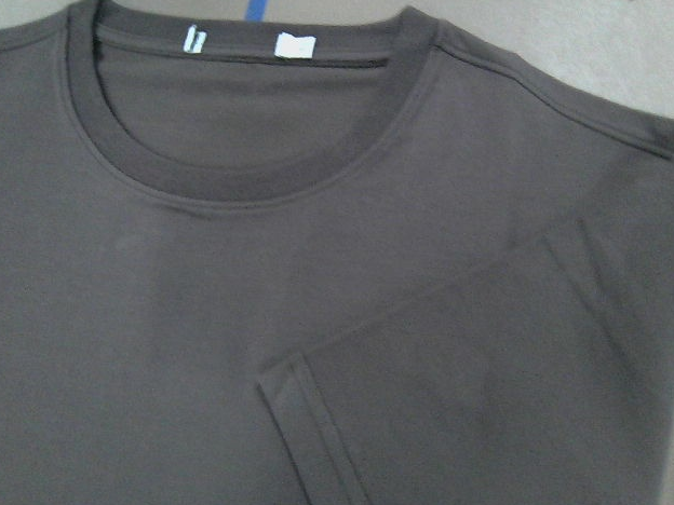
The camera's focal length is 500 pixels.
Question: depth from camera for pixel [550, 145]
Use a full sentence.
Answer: Pixel [550, 145] has a depth from the camera of 23.0 cm.

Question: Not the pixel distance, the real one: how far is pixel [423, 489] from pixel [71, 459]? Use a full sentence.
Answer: As the crow flies, pixel [423, 489] to pixel [71, 459] is 15.6 cm.

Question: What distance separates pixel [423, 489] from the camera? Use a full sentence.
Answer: Pixel [423, 489] appears at a camera distance of 20.3 cm.

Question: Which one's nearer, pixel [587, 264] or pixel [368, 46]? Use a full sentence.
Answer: Between pixel [587, 264] and pixel [368, 46], the one more in the foreground is pixel [587, 264].

